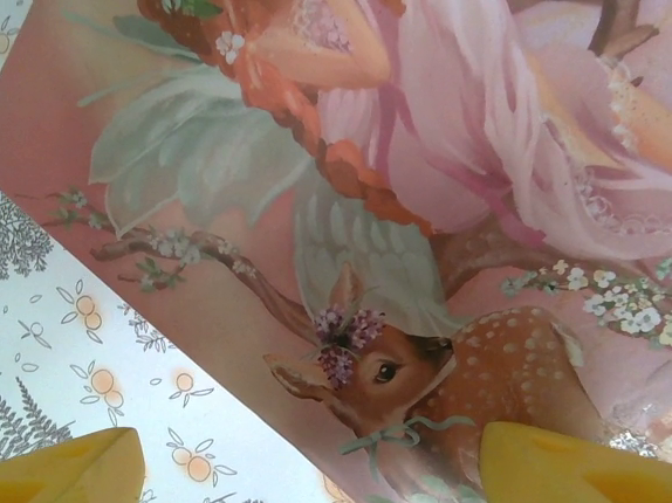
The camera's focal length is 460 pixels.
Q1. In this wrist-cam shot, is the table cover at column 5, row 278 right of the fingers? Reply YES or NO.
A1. NO

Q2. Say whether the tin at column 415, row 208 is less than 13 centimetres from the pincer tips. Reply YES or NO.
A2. YES

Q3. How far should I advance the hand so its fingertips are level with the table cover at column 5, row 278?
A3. roughly 13 centimetres

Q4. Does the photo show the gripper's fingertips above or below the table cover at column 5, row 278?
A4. below

